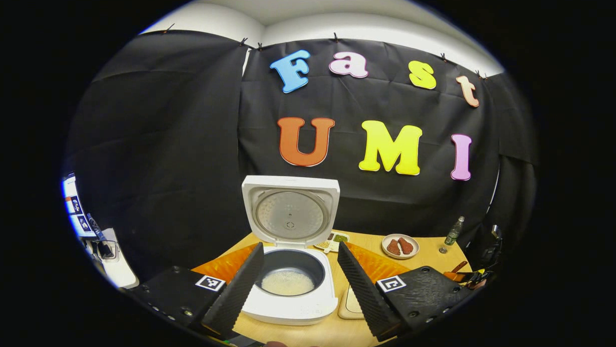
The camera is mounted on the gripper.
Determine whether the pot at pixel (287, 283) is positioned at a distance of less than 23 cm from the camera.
No.

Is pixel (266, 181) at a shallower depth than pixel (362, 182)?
Yes.

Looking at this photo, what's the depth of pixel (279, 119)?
81.7 cm.

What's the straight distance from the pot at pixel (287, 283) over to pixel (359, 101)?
89.8 cm.

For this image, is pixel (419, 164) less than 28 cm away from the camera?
No.

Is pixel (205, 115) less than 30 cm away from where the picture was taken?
No.

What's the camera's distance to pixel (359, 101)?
70.8 cm.

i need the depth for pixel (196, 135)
61.6 cm.

